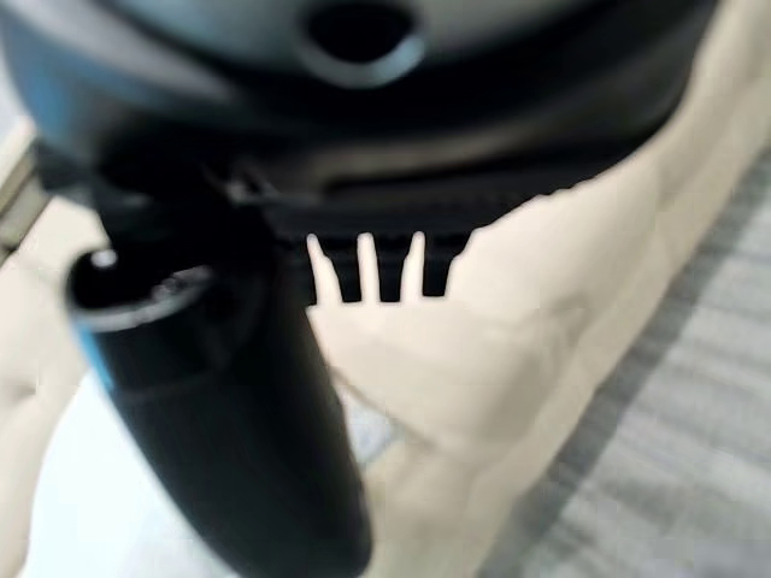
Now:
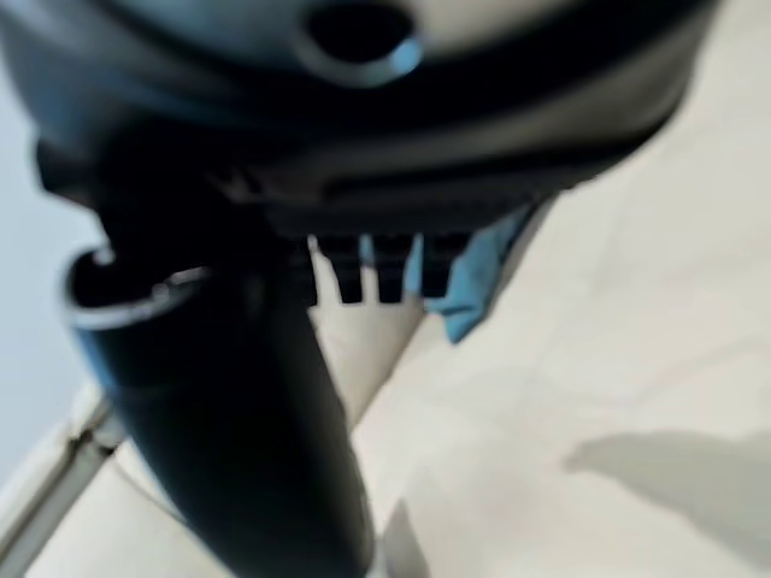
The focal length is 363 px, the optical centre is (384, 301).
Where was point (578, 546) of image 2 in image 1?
hidden
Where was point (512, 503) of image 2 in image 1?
hidden
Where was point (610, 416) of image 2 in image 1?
hidden
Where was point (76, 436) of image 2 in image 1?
out of view
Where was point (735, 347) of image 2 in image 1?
hidden
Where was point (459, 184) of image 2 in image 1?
on the gripper
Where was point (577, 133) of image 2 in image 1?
on the gripper
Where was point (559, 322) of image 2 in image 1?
hidden
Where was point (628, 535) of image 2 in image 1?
hidden
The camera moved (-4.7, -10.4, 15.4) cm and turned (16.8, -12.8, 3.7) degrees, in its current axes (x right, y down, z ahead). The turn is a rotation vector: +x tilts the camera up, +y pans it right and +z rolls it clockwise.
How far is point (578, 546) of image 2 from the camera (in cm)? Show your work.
Same point in image 1: hidden, so can't triangulate
Depth by eye ≈ 23.4 cm
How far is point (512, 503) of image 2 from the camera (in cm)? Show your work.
Same point in image 1: hidden, so can't triangulate
Depth by eye ≈ 28.7 cm
